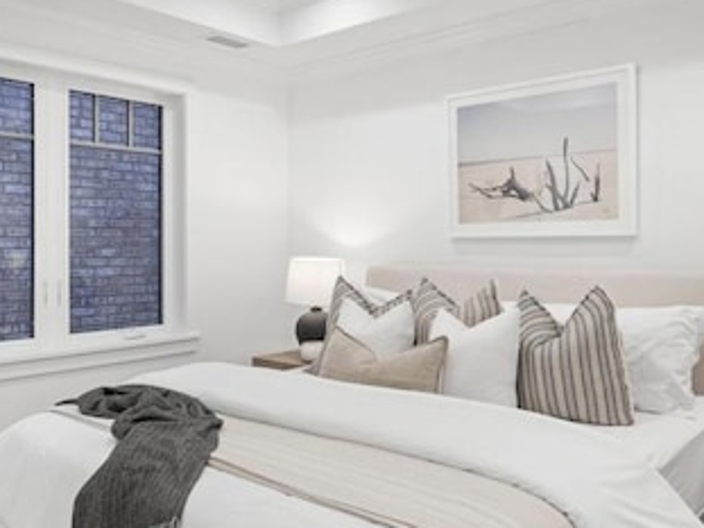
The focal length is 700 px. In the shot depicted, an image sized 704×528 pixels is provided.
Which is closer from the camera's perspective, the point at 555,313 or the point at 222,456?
the point at 222,456

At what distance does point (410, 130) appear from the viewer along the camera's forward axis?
4174 mm

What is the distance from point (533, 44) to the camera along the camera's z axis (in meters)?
3.59

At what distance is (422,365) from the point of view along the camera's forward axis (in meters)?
2.72

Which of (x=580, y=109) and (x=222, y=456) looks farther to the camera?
(x=580, y=109)

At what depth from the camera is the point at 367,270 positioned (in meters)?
4.28

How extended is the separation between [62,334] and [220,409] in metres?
1.75

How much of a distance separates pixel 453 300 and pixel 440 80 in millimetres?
1290

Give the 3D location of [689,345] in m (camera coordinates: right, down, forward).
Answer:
(1.36, 0.33, 2.73)

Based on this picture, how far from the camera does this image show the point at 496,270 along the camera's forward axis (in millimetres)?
3638

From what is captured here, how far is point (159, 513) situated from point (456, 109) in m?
2.78

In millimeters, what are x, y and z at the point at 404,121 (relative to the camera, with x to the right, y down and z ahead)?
(324, -865, 4206)

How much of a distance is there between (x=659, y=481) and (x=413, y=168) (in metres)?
2.56

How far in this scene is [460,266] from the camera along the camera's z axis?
3.87 metres

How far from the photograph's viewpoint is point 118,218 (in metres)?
4.16

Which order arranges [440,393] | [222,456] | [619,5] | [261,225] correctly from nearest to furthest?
[222,456] < [440,393] < [619,5] < [261,225]

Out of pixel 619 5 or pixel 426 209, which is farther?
pixel 426 209

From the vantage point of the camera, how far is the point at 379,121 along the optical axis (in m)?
4.34

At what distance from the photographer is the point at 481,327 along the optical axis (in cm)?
281

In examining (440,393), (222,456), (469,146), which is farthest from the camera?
(469,146)

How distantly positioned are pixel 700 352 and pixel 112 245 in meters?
3.16

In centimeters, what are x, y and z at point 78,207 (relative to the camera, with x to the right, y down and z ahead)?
(-151, -32, 397)

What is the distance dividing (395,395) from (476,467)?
2.34ft
